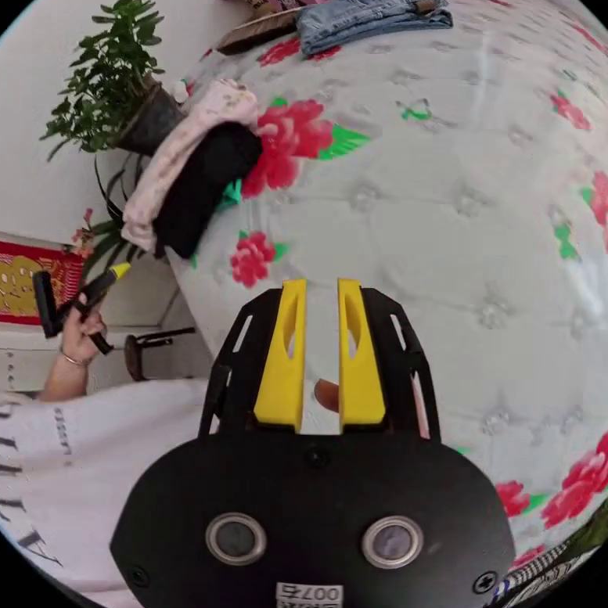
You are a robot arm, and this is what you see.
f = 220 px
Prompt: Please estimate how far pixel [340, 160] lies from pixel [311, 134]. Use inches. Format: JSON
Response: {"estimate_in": 3.1}

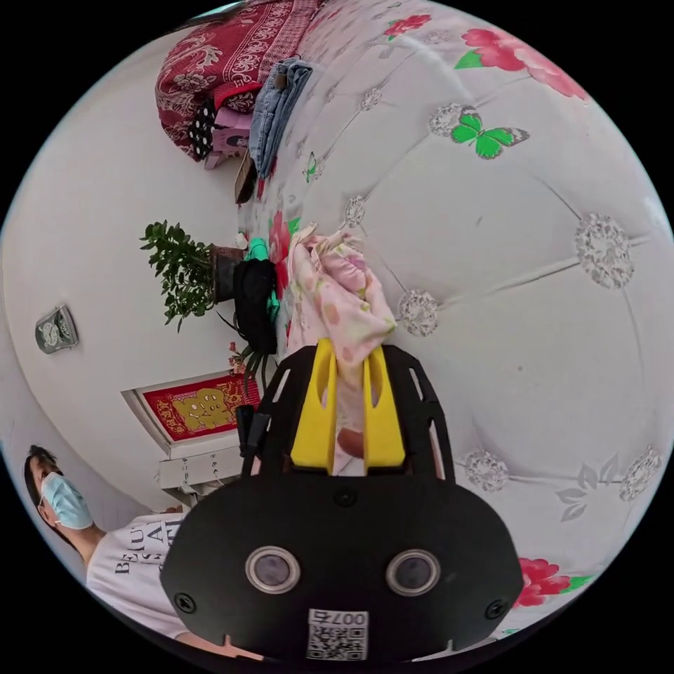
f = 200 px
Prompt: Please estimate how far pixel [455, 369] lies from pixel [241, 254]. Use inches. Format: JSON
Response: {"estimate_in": 42.3}

